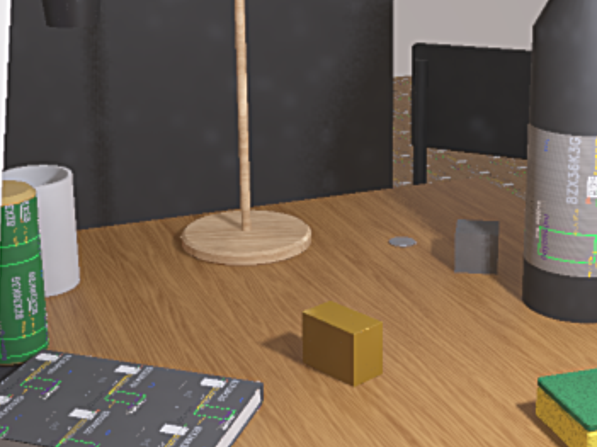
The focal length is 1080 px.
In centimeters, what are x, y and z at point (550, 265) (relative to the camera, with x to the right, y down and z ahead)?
(20.2, 3.3, 88.1)

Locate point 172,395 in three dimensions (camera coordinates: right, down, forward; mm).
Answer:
(-86, 117, 742)

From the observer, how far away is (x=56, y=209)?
92.5 cm

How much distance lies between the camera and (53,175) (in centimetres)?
97.0

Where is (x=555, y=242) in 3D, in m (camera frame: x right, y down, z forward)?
(0.204, 0.014, 0.872)

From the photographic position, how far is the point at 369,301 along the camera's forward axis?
3.052 ft

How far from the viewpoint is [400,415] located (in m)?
0.749

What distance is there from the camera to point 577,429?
694 mm

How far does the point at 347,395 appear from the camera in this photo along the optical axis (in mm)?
776

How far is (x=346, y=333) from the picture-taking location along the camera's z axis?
2.555 ft

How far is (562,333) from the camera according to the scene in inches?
34.16

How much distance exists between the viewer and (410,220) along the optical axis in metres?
1.127
